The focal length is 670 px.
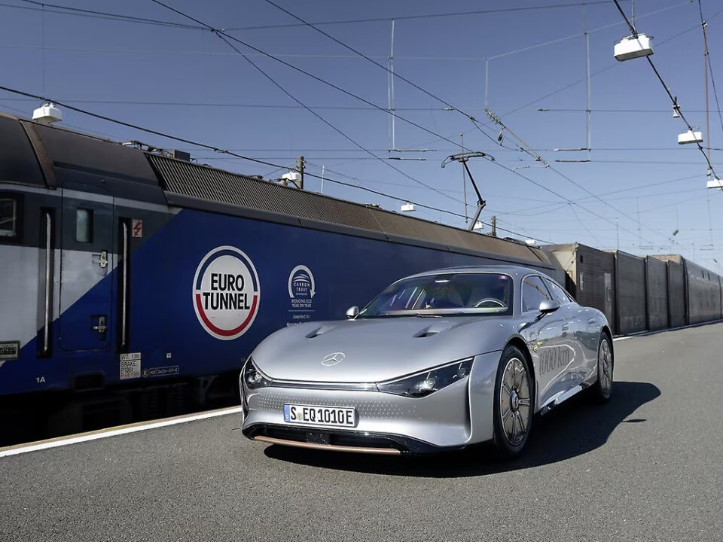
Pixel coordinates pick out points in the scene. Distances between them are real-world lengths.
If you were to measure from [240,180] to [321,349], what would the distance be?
185 inches

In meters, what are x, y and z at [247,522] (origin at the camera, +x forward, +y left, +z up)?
(3.06, 0.52, -1.15)

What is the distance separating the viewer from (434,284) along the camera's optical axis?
5569mm

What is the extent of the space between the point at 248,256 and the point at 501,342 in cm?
443

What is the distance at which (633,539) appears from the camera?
111 inches

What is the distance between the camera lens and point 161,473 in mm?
3921

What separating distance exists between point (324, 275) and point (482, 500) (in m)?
6.36

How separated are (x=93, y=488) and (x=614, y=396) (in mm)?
5539

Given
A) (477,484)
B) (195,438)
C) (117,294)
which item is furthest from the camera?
(117,294)

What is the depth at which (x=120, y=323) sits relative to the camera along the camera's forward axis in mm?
6185

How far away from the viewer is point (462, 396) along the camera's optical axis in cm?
374

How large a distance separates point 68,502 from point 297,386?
1.31 m

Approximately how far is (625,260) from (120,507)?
1078 inches

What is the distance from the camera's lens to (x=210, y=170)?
793cm

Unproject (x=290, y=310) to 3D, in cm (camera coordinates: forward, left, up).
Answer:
(871, 93, -52)

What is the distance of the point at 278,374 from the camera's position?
405 cm

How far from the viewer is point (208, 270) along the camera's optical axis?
7.34 meters

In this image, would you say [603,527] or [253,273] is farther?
[253,273]

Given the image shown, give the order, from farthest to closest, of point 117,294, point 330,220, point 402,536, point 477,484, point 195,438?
point 330,220 → point 117,294 → point 195,438 → point 477,484 → point 402,536

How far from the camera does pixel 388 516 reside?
3138 mm

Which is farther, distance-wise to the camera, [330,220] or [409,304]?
[330,220]

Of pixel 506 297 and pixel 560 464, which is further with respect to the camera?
pixel 506 297

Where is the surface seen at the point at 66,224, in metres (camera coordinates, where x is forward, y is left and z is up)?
(5.70, 2.50, 0.39)
